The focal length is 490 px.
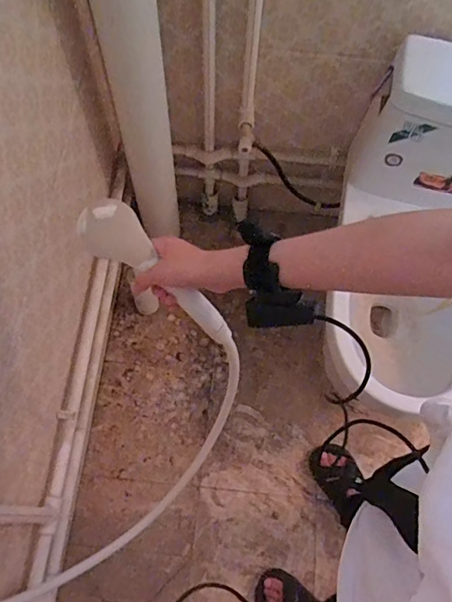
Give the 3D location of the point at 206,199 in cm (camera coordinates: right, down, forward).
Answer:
(-5.9, -31.7, 153.3)

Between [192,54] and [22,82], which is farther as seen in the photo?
[192,54]

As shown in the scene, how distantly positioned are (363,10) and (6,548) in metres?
1.18

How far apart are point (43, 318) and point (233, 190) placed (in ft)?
2.54

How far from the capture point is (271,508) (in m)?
1.28

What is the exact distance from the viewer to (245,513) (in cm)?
126.6

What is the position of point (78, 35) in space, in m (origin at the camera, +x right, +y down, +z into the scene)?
(-0.278, -0.503, 0.938)

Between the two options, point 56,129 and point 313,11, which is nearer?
point 56,129

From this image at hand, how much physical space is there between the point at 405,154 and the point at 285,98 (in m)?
0.34

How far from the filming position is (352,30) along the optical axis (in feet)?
3.31

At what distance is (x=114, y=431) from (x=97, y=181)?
2.151 feet

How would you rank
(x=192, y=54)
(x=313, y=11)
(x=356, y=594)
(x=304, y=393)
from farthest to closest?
1. (x=304, y=393)
2. (x=192, y=54)
3. (x=313, y=11)
4. (x=356, y=594)

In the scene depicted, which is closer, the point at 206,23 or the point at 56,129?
the point at 56,129

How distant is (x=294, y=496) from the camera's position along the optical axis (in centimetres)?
129.2

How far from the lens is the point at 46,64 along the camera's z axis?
2.677ft

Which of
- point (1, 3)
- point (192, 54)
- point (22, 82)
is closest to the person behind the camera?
point (1, 3)

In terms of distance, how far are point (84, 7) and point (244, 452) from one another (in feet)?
3.55

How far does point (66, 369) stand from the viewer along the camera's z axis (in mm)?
1043

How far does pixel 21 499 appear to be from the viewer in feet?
2.88

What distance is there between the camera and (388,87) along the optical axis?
3.201 feet

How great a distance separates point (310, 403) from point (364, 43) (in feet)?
3.01

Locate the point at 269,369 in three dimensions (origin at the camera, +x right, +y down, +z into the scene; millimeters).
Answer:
(127, 199, 1418)

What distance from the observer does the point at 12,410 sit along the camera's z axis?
2.643 feet
